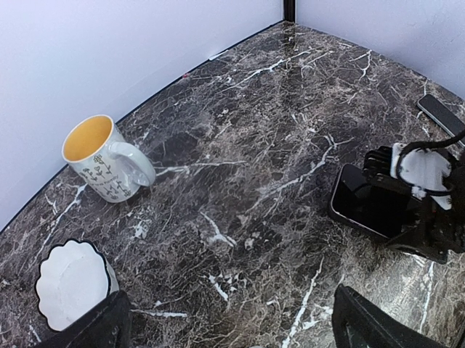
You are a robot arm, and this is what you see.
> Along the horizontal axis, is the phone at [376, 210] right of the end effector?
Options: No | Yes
Yes
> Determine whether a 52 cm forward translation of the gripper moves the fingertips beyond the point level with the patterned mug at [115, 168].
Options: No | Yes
Yes
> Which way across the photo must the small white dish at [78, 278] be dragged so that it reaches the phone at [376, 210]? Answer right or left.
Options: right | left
right
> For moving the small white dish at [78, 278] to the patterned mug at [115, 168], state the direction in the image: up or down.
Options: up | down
up
